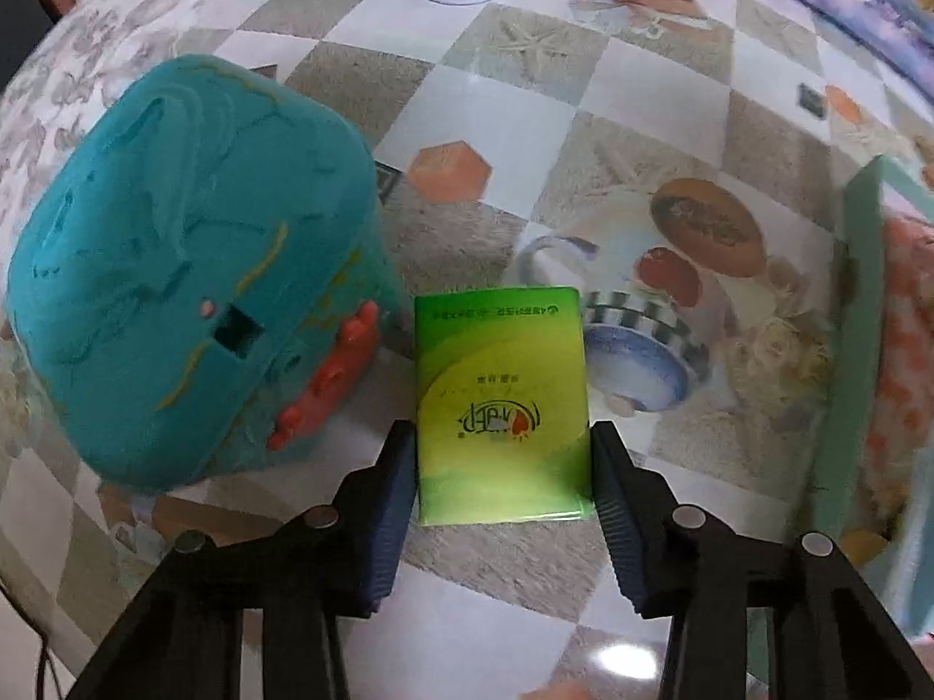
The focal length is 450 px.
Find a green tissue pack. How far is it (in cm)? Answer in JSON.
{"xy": [502, 401], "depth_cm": 11.4}
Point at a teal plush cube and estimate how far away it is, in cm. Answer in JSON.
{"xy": [195, 284], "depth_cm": 5.7}
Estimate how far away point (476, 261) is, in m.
0.152
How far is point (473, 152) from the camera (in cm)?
16.5
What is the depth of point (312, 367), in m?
0.087
